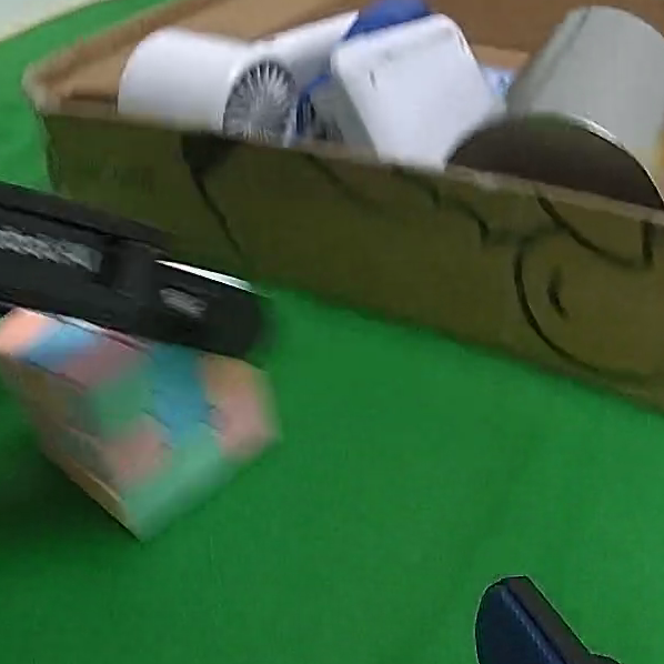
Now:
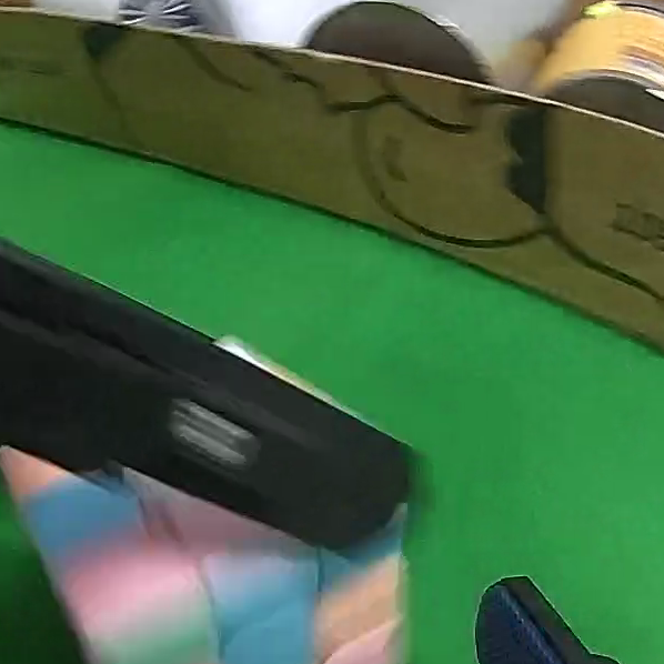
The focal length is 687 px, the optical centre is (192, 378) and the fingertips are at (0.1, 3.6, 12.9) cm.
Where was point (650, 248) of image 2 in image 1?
out of view
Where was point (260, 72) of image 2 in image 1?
[408, 198]
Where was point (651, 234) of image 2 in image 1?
out of view
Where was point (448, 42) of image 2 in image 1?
[623, 166]
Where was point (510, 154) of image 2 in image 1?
out of view
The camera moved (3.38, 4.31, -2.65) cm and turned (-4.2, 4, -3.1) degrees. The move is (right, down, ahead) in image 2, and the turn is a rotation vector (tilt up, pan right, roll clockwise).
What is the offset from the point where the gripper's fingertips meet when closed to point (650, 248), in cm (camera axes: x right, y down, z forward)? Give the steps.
Match in image 1: out of view, so can't triangulate
Depth by eye ≈ 18.5 cm
Right of the camera ≈ 15.0 cm
Down from the camera ≈ -4.3 cm
Offset = (right, down, depth) - fingertips = (15.0, -4.3, 18.5) - (0.1, 3.6, 12.9) = (14.9, -7.9, 5.6) cm
Would closing now pinch that exact spot? no
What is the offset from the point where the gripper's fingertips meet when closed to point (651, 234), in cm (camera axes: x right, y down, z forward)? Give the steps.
Match in image 1: out of view, so can't triangulate
Depth by eye ≈ 18.2 cm
Right of the camera ≈ 14.8 cm
Down from the camera ≈ -4.6 cm
Offset = (right, down, depth) - fingertips = (14.8, -4.6, 18.2) - (0.1, 3.6, 12.9) = (14.7, -8.2, 5.3) cm
Would closing now pinch that exact spot? no
